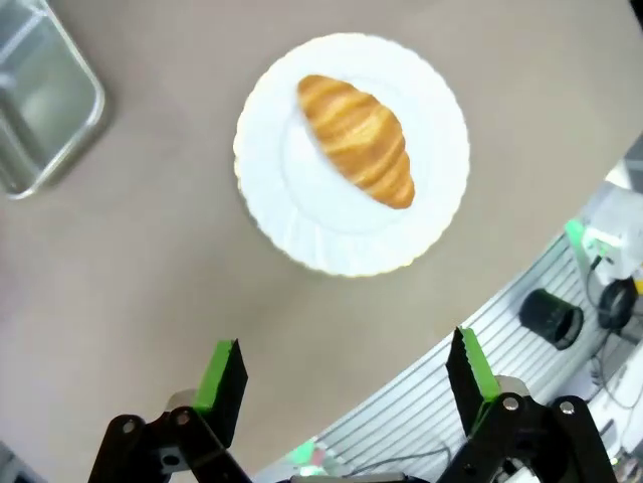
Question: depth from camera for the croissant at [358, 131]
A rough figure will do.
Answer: 0.29 meters.

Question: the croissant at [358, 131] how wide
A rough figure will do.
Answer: Probably around 0.07 meters.

